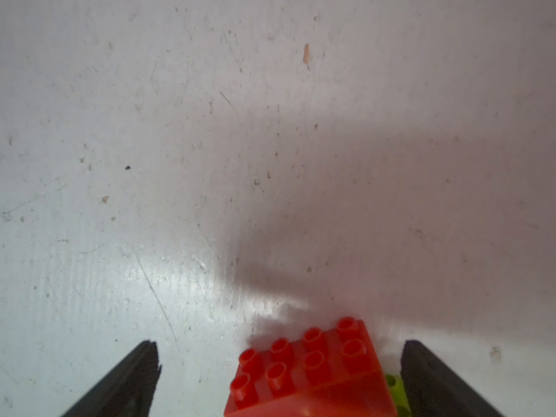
From the camera's perspective, does the hand sit right or left of the tilted red brick @ (307, 396)?
[1] right [2] left
[2] left
In which vertical direction, as seen in the image, should the gripper move to get farther from the tilted red brick @ (307, 396)?
[1] up [2] down
[1] up
